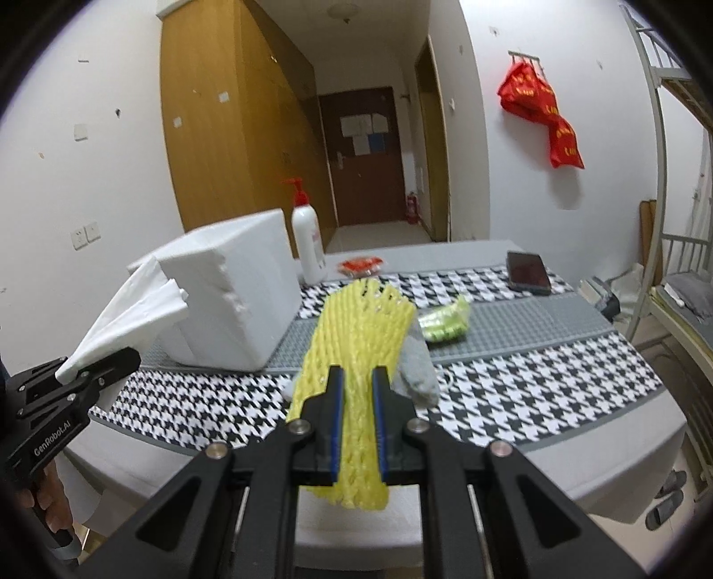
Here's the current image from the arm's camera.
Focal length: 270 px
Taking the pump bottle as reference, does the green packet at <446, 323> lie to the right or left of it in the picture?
Right.
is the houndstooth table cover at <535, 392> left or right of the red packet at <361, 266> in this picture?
Right.
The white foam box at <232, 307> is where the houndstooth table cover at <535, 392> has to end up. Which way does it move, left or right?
Left.
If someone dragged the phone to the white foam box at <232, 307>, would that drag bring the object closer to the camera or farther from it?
Closer.
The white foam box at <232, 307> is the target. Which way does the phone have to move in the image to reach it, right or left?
Left.
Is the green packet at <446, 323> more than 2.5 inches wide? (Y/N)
N.
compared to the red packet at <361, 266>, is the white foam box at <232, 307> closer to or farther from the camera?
Closer.
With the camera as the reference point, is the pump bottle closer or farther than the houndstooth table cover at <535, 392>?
Farther.
